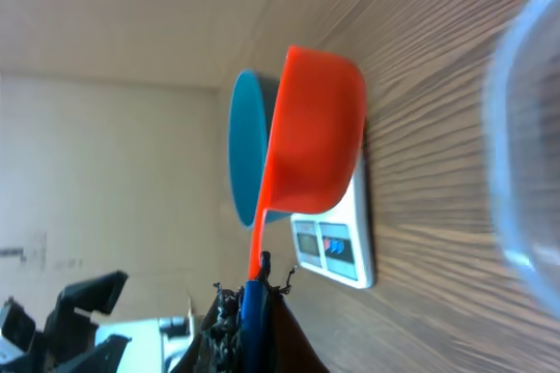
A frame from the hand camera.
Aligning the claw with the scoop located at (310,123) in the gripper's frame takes one inch to the right and two inches up.
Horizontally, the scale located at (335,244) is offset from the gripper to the right.
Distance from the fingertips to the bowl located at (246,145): fourteen inches.
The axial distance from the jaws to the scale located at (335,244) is nine inches.
